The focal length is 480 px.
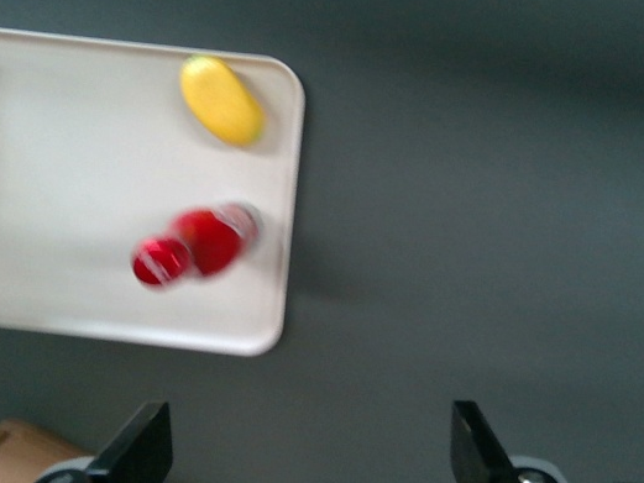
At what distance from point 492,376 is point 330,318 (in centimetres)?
16.8

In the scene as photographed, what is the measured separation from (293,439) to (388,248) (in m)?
0.213

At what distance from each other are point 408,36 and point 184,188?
244 mm

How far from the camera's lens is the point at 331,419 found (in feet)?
1.538

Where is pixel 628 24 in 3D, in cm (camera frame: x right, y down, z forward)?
(27.2, -19.3, 41.2)

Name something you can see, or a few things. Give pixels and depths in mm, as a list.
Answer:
- bottle (195, 246): 307 mm
- tray (59, 183): 446 mm

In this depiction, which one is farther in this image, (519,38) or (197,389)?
(197,389)

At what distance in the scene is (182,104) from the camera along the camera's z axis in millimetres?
433

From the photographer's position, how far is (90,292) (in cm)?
45.9

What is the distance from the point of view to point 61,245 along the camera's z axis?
45.4 cm

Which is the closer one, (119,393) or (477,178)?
(477,178)

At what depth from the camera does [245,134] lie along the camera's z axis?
400mm

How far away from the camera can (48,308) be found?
463mm

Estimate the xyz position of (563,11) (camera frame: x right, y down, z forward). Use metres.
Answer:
(0.213, -0.203, 0.413)

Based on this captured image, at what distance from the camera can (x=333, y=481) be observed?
477 mm

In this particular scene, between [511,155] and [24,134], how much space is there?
1.463ft

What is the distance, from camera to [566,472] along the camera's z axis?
1.534 feet
